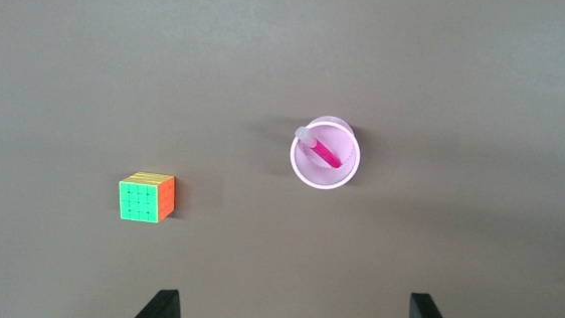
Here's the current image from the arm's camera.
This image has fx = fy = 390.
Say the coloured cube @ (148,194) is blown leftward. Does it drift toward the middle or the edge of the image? the edge
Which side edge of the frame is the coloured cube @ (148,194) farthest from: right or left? right
